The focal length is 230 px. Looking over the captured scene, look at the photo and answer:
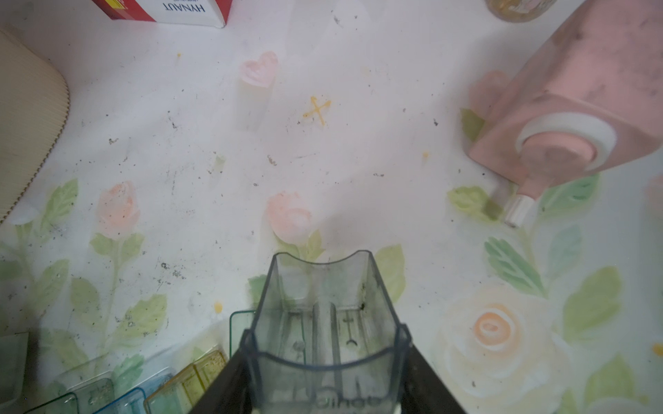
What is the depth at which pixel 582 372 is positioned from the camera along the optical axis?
153 millimetres

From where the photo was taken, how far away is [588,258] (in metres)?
0.161

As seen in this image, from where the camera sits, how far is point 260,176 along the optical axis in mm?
199

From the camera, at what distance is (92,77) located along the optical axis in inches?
9.25

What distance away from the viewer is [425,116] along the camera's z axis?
18.8 cm

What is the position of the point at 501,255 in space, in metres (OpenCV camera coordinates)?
(0.128, 0.026, 0.168)

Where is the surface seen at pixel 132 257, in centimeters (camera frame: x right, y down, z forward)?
(-17.0, 3.4, 20.4)

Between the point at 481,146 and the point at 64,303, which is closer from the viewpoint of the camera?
the point at 481,146

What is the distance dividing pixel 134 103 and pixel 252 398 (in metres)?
0.269

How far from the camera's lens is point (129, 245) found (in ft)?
0.676

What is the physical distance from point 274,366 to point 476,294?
0.162 m

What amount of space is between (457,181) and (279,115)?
15.6 centimetres

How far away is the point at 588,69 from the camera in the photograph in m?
0.101

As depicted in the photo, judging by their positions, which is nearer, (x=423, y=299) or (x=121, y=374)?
(x=423, y=299)

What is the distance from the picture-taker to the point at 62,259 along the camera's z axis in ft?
0.698

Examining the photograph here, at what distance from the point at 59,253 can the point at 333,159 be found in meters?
0.264

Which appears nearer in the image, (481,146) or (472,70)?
(481,146)
